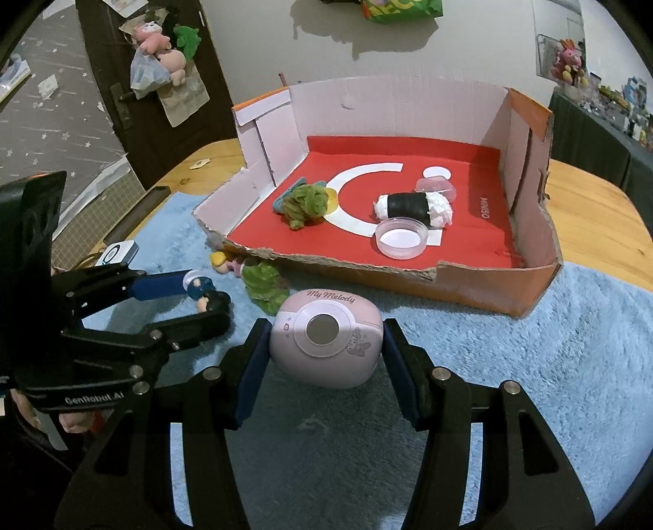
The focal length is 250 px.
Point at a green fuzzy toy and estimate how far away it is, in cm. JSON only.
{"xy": [307, 201], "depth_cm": 20.3}
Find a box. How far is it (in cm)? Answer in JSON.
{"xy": [497, 126], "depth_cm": 19.5}
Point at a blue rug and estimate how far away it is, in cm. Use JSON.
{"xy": [318, 459], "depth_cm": 10.3}
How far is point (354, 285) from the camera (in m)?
0.17
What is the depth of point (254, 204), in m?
0.27
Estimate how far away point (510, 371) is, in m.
0.11
